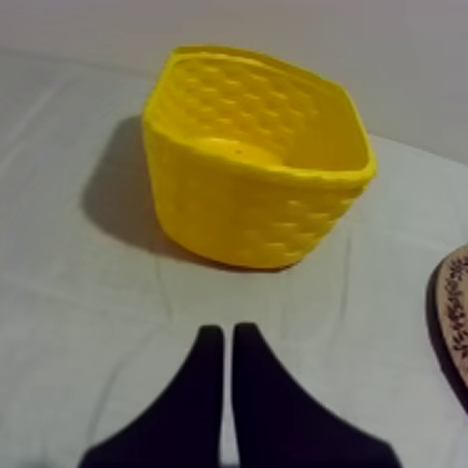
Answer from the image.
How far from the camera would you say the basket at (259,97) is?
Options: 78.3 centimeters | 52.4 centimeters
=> 52.4 centimeters
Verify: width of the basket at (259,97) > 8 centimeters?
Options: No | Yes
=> Yes
